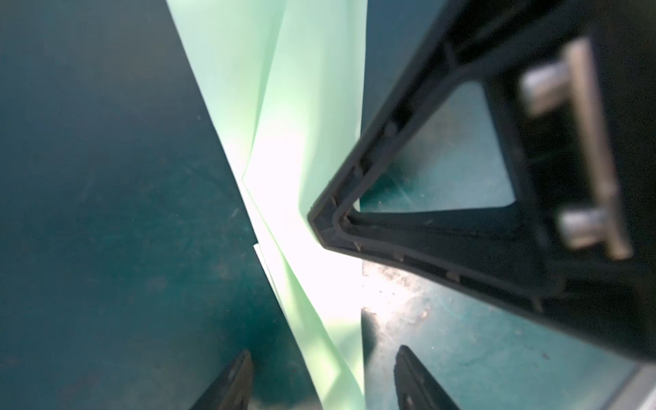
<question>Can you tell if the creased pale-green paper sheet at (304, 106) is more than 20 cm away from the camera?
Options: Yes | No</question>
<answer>No</answer>
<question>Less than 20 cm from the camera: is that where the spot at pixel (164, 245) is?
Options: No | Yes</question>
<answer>Yes</answer>
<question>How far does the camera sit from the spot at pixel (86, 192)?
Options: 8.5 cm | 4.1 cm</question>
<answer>8.5 cm</answer>
